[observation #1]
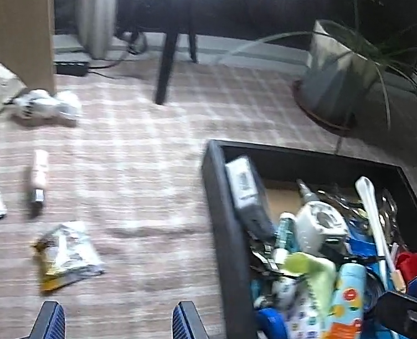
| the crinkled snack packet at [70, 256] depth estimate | 29.0 cm. |
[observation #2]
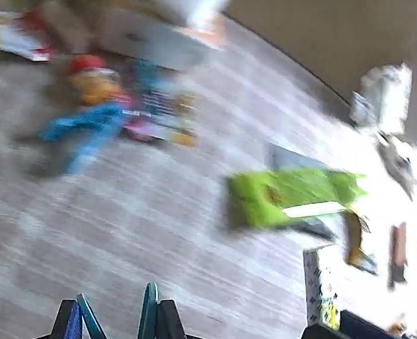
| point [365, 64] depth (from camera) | 39.1 cm. |
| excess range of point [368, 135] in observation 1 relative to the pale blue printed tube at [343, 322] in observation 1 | 35.0 cm. |
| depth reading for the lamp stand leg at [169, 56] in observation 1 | 45.9 cm. |
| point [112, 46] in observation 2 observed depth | 26.1 cm. |
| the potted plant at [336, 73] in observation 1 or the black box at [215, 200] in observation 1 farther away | The potted plant. |
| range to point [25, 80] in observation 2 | 21.7 cm. |
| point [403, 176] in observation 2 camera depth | 43.5 cm. |
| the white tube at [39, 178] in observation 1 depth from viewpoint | 32.3 cm. |
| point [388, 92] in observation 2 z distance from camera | 40.7 cm. |
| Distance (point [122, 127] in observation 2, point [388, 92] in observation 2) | 35.8 cm. |
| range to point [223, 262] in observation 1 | 32.1 cm. |
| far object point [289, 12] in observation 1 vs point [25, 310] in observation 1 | Point [289, 12] in observation 1. |
